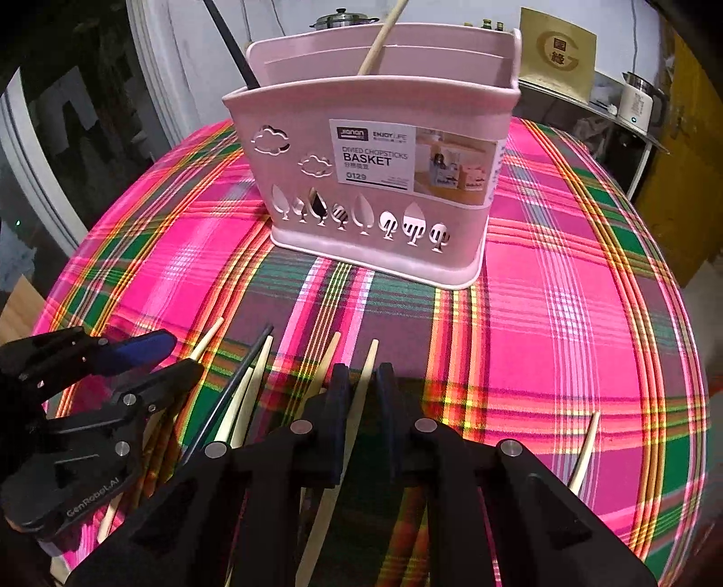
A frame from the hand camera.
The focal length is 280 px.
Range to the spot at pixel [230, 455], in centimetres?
6.4
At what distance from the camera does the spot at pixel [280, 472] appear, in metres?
0.059
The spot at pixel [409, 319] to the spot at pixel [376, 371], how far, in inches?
1.5
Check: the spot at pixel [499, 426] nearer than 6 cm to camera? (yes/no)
No.
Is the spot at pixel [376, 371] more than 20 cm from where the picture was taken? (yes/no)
No.
